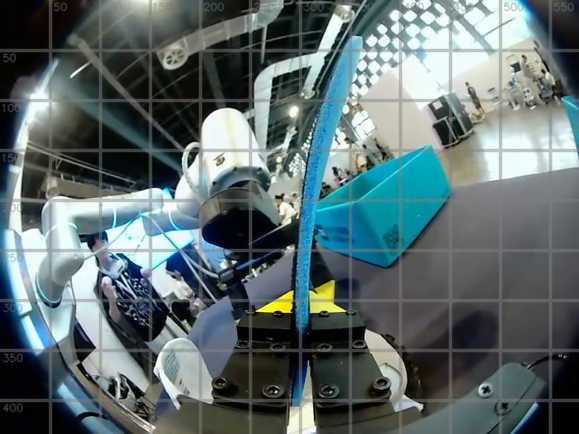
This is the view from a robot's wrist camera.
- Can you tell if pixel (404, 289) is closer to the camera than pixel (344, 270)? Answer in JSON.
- {"result": true}
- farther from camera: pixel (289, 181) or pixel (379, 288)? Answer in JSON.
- {"result": "pixel (289, 181)"}
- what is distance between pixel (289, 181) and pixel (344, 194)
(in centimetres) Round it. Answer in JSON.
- {"result_cm": 697}
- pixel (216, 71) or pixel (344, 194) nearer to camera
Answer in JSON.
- {"result": "pixel (344, 194)"}
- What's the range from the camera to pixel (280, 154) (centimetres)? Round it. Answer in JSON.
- {"result_cm": 767}
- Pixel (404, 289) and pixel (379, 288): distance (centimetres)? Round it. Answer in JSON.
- {"result_cm": 5}
